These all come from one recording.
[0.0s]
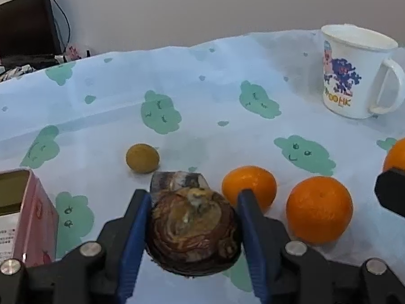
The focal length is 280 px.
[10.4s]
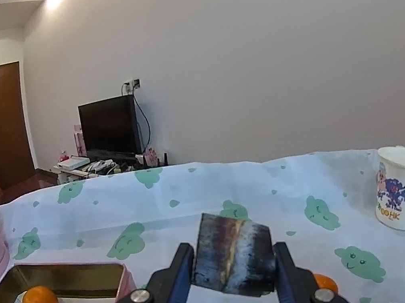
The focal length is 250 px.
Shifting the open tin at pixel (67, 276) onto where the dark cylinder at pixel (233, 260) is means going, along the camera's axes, 161mm right, 56mm up and 88mm back.
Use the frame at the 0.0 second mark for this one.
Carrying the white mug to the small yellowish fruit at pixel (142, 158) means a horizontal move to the left in the frame.
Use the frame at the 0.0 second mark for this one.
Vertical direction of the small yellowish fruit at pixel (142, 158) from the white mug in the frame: down
